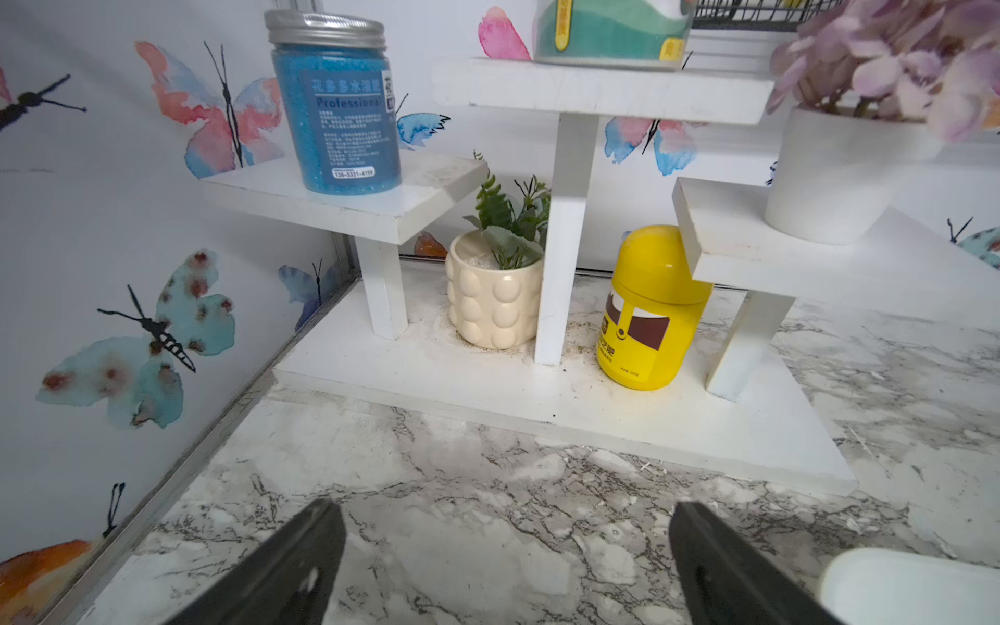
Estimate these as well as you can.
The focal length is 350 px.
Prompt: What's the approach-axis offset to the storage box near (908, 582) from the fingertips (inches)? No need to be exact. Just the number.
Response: 1

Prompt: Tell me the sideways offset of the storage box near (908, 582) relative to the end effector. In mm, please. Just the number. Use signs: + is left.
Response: -185

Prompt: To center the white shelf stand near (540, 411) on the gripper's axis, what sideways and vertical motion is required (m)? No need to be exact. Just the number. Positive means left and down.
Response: -0.03, 0.10

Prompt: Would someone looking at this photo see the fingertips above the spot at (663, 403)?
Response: no

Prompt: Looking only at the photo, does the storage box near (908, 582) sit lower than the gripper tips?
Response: yes

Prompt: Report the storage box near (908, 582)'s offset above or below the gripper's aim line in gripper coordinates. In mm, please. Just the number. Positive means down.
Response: 85

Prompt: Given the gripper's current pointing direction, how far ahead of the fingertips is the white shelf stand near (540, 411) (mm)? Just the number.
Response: 155

